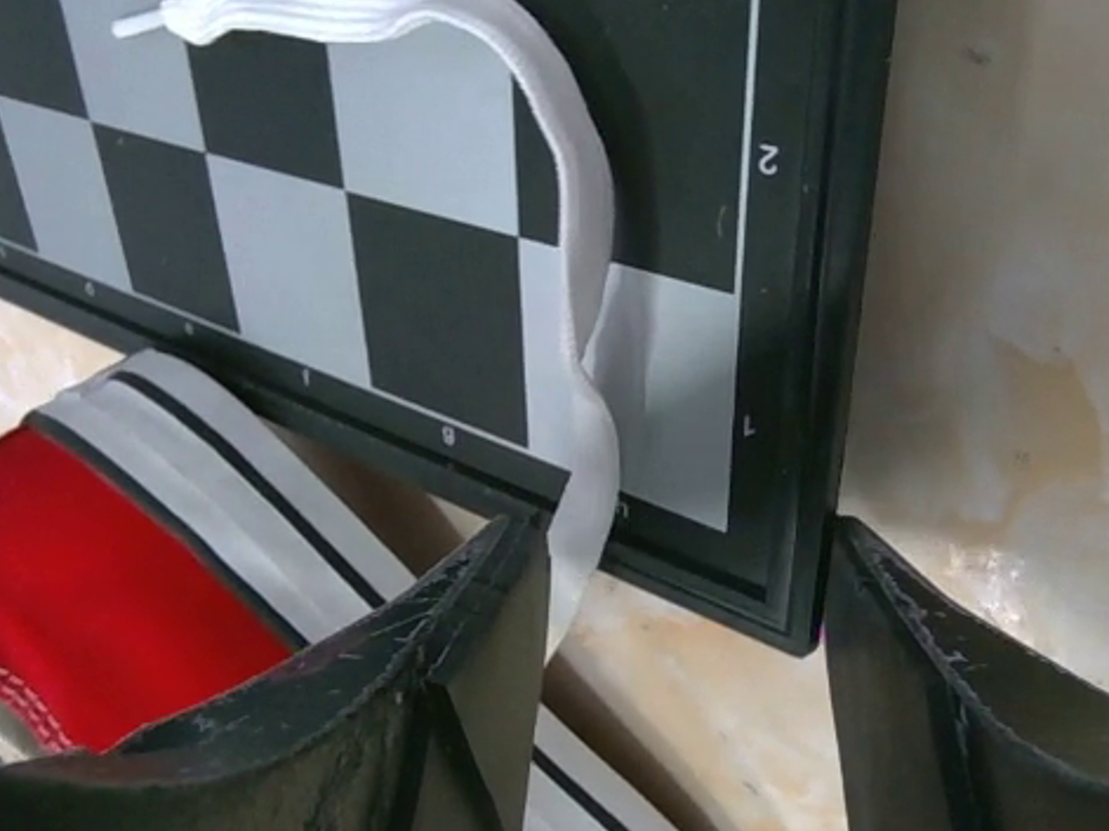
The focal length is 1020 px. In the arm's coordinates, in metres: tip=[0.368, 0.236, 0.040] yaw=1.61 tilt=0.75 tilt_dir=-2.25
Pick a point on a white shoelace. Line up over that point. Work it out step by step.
White shoelace: at (326, 1)
Spot straight below the gripper: (680, 528)
Error right in the image ≈ -0.055 m
Error up in the image ≈ 0.071 m
Image right, in the arm's axes = (cos(yaw), sin(yaw)) = (cos(1.61), sin(1.61)) = (-0.039, 0.999)
Image up, in the arm's axes = (-sin(yaw), cos(yaw)) = (-0.999, -0.039)
Move = error right * image right + error up * image up = -0.055 * (-0.039, 0.999) + 0.071 * (-0.999, -0.039) = (-0.069, -0.058) m
New position = tip + move = (0.368, 0.236) + (-0.069, -0.058) = (0.299, 0.178) m
Length of the move = sqrt((-0.069)^2 + (-0.058)^2) = 0.090 m
Lined up before the move (within 0.02 m)? 0.090 >= 0.02, so no
